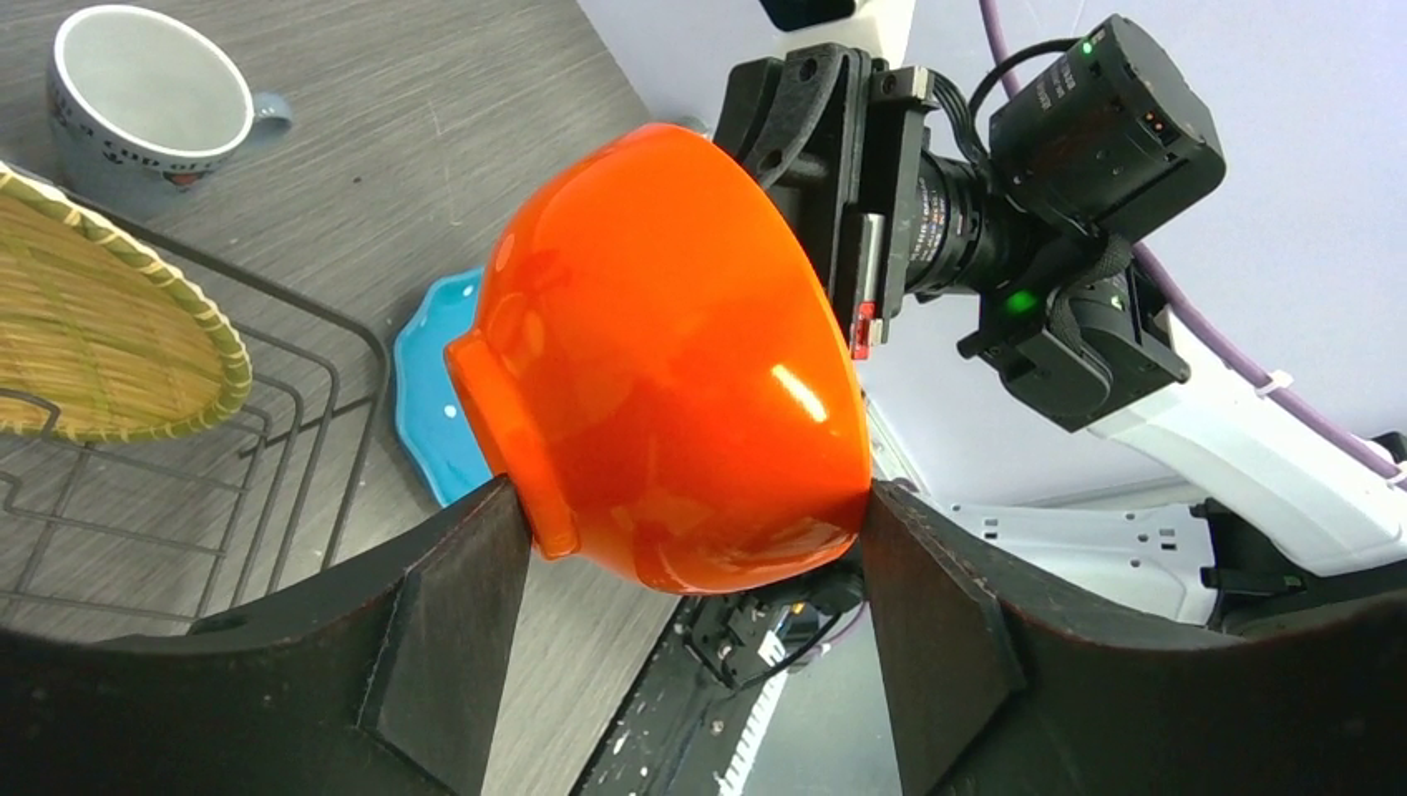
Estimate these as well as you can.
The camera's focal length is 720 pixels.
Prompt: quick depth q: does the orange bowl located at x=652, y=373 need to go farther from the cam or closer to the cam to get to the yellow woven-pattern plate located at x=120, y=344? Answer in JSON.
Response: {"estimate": "farther"}

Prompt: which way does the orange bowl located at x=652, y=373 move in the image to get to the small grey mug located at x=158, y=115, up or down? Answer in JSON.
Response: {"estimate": "up"}

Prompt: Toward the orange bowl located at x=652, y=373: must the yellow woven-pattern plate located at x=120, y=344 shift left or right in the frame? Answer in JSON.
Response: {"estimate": "right"}

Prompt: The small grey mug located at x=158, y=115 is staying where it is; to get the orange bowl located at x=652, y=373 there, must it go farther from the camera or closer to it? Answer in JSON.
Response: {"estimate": "farther"}

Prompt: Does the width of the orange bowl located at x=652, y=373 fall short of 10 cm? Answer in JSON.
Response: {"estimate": true}

